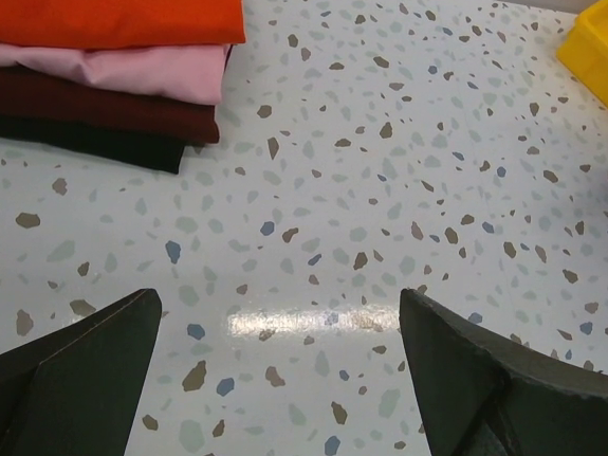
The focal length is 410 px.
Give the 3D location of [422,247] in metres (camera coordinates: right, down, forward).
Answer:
(0.122, 0.020, 0.426)

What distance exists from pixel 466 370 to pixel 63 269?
341 millimetres

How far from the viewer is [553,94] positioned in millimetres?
565

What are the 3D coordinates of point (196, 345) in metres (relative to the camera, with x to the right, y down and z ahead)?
(-0.089, 0.097, 0.340)

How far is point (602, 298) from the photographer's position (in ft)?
1.494

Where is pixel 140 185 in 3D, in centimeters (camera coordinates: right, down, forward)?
(-15.2, -3.9, 37.9)

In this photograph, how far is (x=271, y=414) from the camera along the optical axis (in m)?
0.334

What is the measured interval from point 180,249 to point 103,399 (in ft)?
0.889

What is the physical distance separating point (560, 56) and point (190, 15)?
52.9 cm

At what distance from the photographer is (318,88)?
472mm

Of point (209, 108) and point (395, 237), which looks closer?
point (209, 108)

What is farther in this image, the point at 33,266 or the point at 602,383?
the point at 33,266

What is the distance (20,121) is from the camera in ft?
1.143

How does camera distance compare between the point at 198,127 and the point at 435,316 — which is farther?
the point at 198,127

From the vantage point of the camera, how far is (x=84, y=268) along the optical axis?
13.45 inches

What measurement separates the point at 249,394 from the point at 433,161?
12.48 inches

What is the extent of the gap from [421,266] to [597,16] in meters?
0.503

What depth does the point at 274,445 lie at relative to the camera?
12.83 inches

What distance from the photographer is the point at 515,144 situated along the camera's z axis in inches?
20.17

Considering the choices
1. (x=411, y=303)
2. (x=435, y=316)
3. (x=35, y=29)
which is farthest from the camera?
(x=35, y=29)

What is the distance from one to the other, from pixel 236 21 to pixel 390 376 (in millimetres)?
339

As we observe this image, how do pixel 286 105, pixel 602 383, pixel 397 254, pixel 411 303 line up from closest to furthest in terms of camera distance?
pixel 602 383, pixel 411 303, pixel 397 254, pixel 286 105

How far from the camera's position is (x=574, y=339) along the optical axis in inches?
16.83
